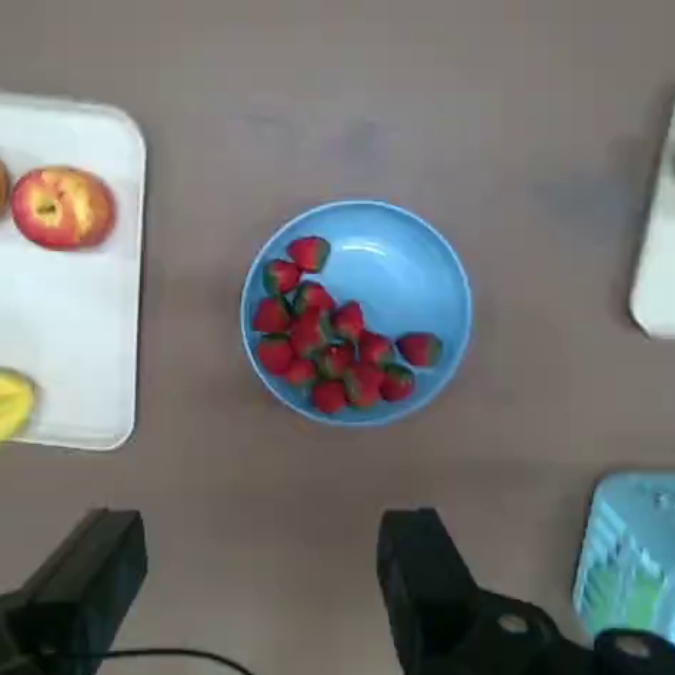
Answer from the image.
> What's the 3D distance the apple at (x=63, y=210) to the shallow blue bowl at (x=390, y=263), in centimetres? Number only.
27.1
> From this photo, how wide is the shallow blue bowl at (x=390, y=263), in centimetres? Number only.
19.7
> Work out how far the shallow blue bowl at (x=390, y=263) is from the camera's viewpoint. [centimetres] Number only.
48.2
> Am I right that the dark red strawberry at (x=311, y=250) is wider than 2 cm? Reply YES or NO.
YES
